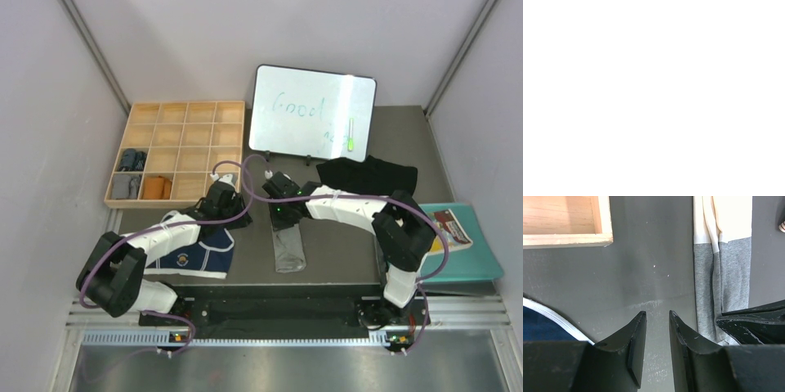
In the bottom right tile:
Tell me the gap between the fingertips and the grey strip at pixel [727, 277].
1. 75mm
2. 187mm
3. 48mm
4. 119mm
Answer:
4
